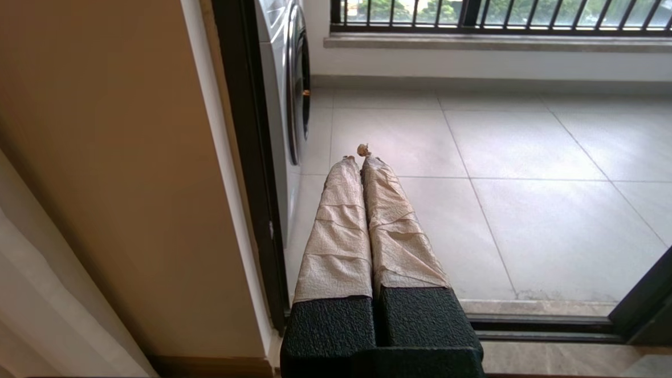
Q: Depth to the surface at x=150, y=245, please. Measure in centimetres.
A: Around 65.3 cm.
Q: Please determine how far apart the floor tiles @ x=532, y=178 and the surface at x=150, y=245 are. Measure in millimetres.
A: approx 1571 mm
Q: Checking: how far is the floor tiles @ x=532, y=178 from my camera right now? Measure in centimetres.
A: The camera is 165.4 cm from the floor tiles @ x=532, y=178.
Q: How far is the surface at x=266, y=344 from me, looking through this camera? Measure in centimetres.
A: Maybe 89.8 cm.
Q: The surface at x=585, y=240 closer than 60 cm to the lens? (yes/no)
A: No.
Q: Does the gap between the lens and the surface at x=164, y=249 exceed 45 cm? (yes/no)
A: Yes.
